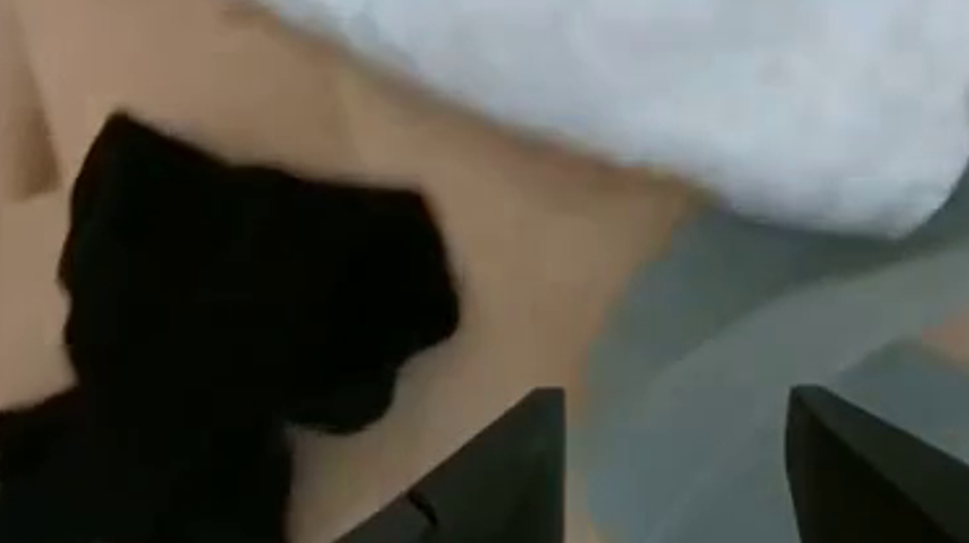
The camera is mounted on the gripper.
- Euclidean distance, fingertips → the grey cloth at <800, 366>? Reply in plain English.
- approx 11.3 cm
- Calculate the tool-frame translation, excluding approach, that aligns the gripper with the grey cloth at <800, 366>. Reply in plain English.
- Move 4.2 cm to the right and 4.0 cm down.
